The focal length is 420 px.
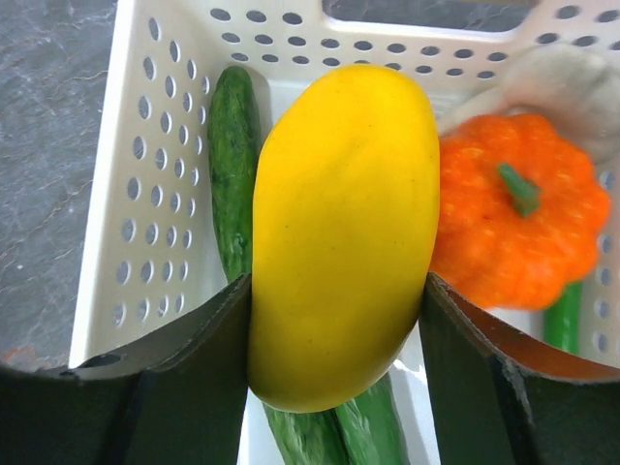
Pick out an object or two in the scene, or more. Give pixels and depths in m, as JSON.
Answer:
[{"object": "cucumber", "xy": [233, 145], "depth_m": 0.193}, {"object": "yellow squash", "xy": [345, 193], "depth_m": 0.115}, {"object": "white basket", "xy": [132, 208], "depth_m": 0.153}, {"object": "pumpkin", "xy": [514, 213], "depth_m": 0.152}]

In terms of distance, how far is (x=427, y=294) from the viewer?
12.2 cm

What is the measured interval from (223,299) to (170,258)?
76 mm

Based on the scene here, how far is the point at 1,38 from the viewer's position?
0.24m

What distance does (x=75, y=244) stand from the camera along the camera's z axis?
22.8 cm

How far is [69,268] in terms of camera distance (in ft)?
0.75

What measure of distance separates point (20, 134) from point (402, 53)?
205 mm

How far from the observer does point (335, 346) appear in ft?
0.38

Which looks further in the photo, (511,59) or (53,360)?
(53,360)

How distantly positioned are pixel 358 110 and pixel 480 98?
99mm

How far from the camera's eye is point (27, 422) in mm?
45

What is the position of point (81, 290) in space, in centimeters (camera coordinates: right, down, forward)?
(-7.2, 1.8, 13.8)

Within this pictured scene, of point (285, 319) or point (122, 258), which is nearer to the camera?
point (285, 319)

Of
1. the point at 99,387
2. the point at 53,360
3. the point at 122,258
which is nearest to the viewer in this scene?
the point at 99,387

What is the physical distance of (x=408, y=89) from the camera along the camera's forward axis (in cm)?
12.6

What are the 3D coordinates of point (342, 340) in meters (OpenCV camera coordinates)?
(0.009, 0.030, 0.117)

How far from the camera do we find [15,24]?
0.24 m

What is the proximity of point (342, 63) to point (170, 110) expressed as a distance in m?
0.08
